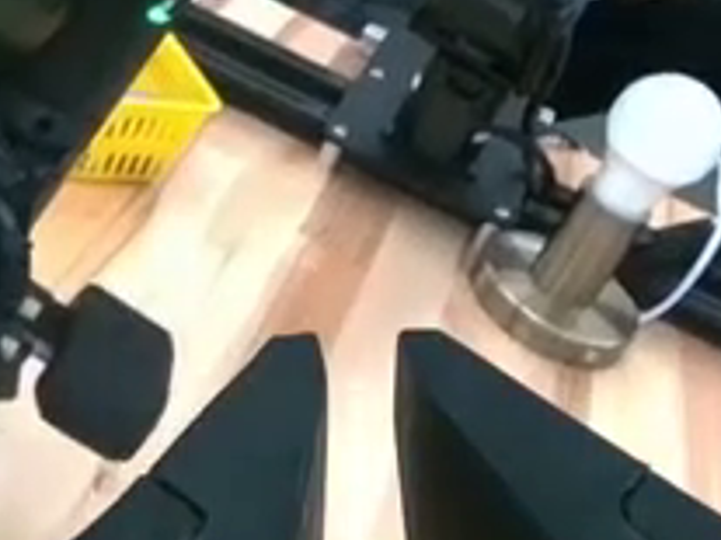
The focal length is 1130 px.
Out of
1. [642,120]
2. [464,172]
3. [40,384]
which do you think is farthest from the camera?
[464,172]

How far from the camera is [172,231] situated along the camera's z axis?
0.565 m

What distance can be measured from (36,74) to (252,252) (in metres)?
0.286

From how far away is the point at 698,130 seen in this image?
570mm

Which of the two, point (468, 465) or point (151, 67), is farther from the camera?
point (151, 67)

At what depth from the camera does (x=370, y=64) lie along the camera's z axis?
2.510 feet

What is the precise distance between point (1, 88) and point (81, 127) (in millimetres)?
27

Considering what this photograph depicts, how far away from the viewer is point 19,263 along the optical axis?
30.3 centimetres

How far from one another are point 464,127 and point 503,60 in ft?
0.161

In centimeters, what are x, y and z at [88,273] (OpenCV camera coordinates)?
(-12.5, 0.1, 50.9)

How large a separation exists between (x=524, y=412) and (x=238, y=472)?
24 mm

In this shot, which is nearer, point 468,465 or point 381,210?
point 468,465

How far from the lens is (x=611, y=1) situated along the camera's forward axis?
2160 mm

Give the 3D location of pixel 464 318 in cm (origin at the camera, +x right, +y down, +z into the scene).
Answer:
(5.4, 2.5, 61.1)

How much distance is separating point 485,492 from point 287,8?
801mm

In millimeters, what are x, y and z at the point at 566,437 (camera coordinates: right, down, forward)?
(15, 12, 84)

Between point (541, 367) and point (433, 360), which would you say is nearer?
point (433, 360)

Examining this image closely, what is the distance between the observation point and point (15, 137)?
304mm

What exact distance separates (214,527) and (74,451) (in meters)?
0.375

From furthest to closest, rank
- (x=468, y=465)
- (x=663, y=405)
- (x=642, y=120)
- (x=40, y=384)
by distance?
(x=663, y=405), (x=642, y=120), (x=40, y=384), (x=468, y=465)

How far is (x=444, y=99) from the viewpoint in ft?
2.193

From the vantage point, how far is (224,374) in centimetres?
49.6

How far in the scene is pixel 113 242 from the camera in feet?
1.759
